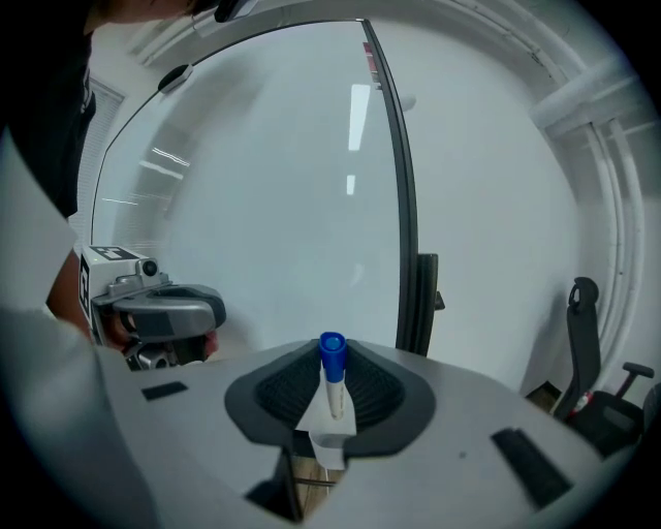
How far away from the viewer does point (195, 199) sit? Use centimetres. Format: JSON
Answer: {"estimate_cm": 18.3}
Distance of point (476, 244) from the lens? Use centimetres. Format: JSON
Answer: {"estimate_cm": 22.3}
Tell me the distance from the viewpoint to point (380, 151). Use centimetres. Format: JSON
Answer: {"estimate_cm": 15.9}
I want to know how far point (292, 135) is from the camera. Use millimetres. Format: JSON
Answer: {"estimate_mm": 169}
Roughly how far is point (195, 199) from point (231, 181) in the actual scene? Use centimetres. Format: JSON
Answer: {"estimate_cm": 7.2}
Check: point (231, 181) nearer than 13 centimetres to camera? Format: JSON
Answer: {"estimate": false}
